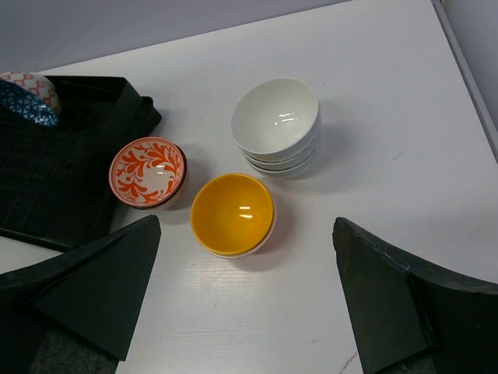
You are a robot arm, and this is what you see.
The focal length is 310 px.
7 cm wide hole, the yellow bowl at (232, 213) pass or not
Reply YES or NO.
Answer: NO.
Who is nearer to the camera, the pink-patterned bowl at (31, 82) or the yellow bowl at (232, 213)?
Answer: The yellow bowl.
